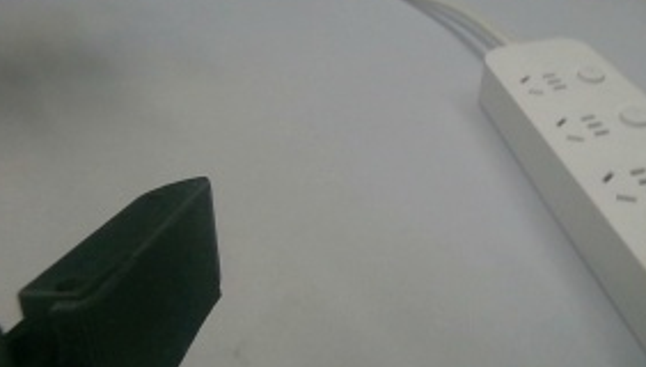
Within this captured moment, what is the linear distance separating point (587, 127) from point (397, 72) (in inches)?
5.72

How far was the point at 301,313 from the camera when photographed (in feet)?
0.69

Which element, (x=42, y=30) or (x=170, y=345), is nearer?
(x=170, y=345)

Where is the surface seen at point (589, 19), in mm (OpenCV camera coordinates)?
(210, -129, 366)

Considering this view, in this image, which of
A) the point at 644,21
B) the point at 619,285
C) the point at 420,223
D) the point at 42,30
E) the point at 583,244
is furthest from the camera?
the point at 42,30

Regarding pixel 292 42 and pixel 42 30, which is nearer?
pixel 292 42

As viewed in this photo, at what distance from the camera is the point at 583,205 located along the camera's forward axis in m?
0.20

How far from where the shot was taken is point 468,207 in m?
0.24

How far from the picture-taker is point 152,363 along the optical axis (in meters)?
0.07

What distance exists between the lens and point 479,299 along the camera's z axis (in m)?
0.20

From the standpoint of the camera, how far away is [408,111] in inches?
11.95

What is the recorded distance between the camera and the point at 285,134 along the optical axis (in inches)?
11.84

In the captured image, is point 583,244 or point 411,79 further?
point 411,79

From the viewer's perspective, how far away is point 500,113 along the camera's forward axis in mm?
268

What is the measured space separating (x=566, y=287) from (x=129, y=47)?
1.189ft

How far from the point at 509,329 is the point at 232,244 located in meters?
0.13

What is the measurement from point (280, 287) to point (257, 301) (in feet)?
0.04

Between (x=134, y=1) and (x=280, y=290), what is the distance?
0.37 metres

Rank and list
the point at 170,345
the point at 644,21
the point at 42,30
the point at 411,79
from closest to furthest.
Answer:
the point at 170,345 → the point at 411,79 → the point at 644,21 → the point at 42,30

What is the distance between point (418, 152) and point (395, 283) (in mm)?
89

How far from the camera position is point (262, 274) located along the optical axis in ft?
0.74

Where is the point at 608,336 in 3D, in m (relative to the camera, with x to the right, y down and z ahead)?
(0.110, 0.059, 0.182)

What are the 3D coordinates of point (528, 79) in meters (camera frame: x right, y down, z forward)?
(0.113, -0.057, 0.261)
